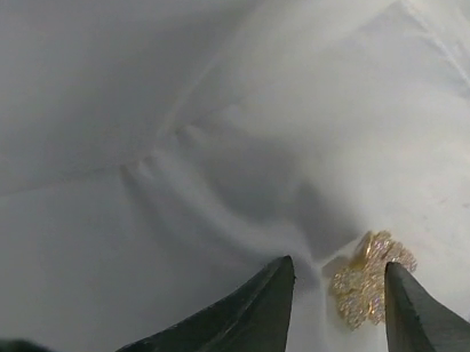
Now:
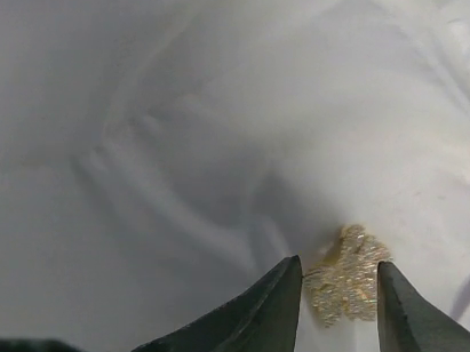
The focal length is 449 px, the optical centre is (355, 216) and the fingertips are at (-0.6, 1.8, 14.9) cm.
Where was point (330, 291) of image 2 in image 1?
[356, 296]
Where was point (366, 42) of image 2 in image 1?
[400, 55]
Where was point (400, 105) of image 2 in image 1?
[431, 116]
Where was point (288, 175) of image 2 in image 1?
[321, 183]
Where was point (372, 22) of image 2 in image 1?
[406, 34]
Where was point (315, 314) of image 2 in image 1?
[339, 318]
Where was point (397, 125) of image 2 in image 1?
[426, 135]
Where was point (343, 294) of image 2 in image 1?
[368, 298]
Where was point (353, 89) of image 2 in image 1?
[387, 100]
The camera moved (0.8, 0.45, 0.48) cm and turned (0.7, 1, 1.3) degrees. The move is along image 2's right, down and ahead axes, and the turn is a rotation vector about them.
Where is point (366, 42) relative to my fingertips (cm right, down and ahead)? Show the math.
Same point in image 1: (400, 55)
Lens distortion: small
Corrected for the turn = (400, 55) rotated by (-0.7, -1, -1.3) degrees = (388, 61)
Shift in x = 388 − 366 = 22 px
Pixels from centre = 388 − 355 = 33 px
Depth = (focal length × move right − pixels from centre × move ahead) ÷ shift = (449 × 0.8 − 33 × 0.48) ÷ 22 = (359.2 − 15.84) ÷ 22 = 343.36 ÷ 22 = 15.6 cm
Right of the camera = (x − centre x) × depth ÷ focal length = (366 − 355) × 15.6 ÷ 449 = 0.4 cm
Down from the camera = (y − centre y) × depth ÷ focal length = (42 − 216) × 15.6 ÷ 449 = -6.0 cm
From the fingertips = (right, down, depth) − fingertips = (0.4, -6.0, 15.6) − (-0.6, 1.8, 14.9) = (1.0, -7.8, 0.7) cm
Between the fingers? no
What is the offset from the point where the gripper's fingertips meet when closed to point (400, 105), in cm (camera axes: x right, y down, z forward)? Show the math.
Same point in image 1: (431, 116)
Lens distortion: small
Corrected for the turn = (431, 116) rotated by (-0.7, -1, -1.3) degrees = (421, 120)
Shift in x = 421 − 400 = 21 px
Pixels from centre = 421 − 355 = 66 px
Depth = (focal length × move right − pixels from centre × move ahead) ÷ shift = (449 × 0.8 − 66 × 0.48) ÷ 21 = (359.2 − 31.68) ÷ 21 = 327.52 ÷ 21 = 15.6 cm
Right of the camera = (x − centre x) × depth ÷ focal length = (400 − 355) × 15.6 ÷ 449 = 1.6 cm
Down from the camera = (y − centre y) × depth ÷ focal length = (105 − 216) × 15.6 ÷ 449 = -3.9 cm
From the fingertips = (right, down, depth) − fingertips = (1.6, -3.9, 15.6) − (-0.6, 1.8, 14.9) = (2.2, -5.7, 0.7) cm
Between the fingers? no
